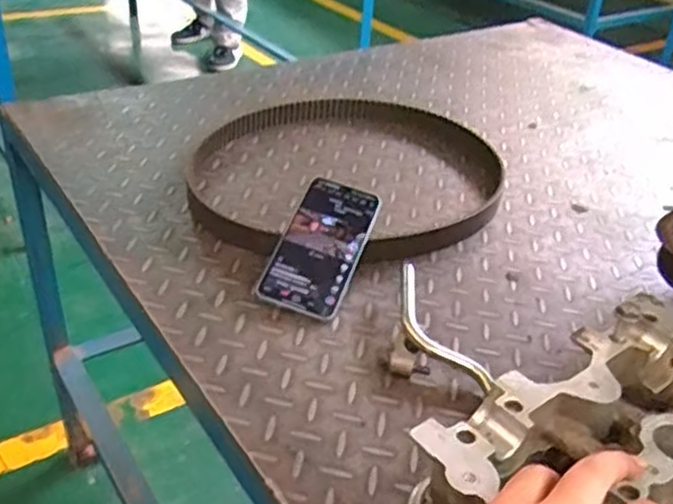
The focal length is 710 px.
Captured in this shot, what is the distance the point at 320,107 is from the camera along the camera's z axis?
94.2 centimetres

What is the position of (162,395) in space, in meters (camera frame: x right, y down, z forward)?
(-0.338, 0.279, 1.384)

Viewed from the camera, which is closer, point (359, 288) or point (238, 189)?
point (359, 288)

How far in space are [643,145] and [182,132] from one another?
0.600 metres

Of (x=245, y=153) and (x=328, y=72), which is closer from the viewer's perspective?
(x=245, y=153)

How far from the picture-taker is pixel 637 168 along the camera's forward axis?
894mm

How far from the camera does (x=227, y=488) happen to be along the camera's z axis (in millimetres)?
1230

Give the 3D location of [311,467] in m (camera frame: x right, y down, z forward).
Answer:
(-0.018, 0.154, 0.510)

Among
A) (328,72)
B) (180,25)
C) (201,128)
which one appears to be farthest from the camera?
(180,25)

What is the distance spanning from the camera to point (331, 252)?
26.20 inches

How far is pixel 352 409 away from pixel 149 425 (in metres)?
0.880

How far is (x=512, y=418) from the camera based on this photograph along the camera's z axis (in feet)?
1.283

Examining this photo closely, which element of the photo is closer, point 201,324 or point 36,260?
point 201,324

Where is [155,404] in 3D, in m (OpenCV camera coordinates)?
(-0.348, 0.293, 1.370)

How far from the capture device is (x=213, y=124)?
888 mm

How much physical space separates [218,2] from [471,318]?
79.57 inches

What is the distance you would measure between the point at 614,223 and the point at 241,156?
1.428 ft

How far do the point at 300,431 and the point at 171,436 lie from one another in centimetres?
85.2

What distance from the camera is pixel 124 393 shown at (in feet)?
4.546

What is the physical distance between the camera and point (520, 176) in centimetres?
86.9

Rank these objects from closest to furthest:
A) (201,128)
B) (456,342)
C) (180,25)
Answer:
(456,342), (201,128), (180,25)

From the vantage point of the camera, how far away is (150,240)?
70.7 centimetres

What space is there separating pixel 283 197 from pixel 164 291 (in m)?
0.202
